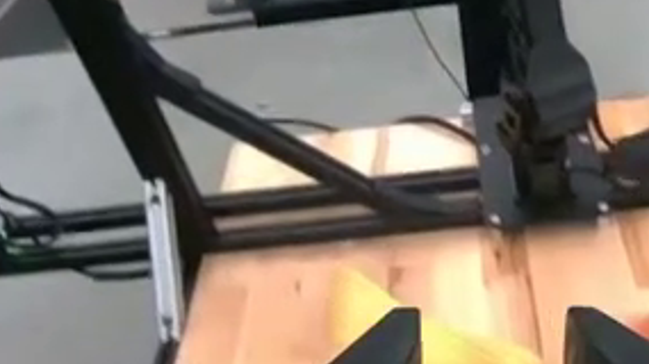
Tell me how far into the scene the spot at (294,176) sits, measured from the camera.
Roughly 0.85m.

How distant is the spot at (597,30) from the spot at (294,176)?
Roughly 2.01m.

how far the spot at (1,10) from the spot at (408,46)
Roughly 1.98m.

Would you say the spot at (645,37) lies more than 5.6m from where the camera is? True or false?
False.

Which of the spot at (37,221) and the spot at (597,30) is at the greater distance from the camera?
The spot at (597,30).

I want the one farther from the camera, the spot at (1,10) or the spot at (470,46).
The spot at (1,10).

